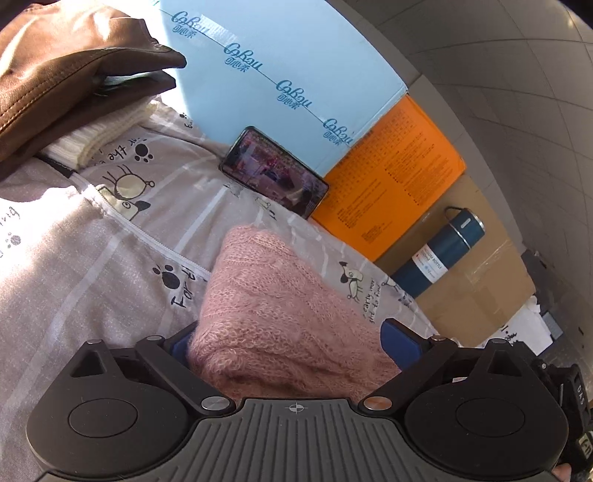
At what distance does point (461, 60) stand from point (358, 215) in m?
3.10

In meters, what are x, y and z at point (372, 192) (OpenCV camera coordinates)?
(0.133, -0.111, 0.471)

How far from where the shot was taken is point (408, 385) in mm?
67

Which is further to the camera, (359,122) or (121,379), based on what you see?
(359,122)

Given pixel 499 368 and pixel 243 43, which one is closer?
pixel 499 368

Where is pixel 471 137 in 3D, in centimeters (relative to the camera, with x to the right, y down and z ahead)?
(284.4, -192.2, 357.5)

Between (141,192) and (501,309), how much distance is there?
2.466 ft

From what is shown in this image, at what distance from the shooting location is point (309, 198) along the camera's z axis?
41.2cm

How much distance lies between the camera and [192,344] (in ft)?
0.34

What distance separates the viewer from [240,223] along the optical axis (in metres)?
0.25

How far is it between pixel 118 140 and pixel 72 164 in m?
0.07

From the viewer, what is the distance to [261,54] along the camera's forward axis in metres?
0.28

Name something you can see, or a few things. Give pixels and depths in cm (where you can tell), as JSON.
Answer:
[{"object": "white knit", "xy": [99, 136], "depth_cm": 15.0}, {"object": "fuzzy pink knit sweater", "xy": [281, 296]}]

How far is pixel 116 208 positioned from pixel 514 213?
19.457ft

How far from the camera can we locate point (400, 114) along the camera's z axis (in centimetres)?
40.6

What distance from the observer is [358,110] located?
0.35 m

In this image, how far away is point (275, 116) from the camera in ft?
1.10

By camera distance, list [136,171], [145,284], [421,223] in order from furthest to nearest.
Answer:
[421,223]
[136,171]
[145,284]
